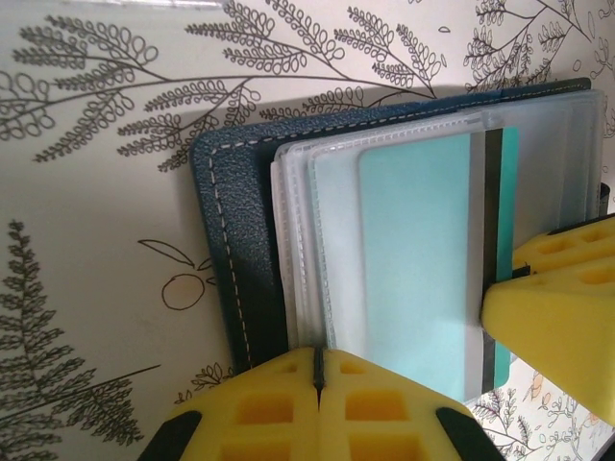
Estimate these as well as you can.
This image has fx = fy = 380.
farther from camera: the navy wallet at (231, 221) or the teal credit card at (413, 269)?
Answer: teal credit card
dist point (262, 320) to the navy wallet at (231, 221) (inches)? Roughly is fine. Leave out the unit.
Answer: 1
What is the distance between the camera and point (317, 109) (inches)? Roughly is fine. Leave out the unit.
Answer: 3
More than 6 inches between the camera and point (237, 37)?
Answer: no
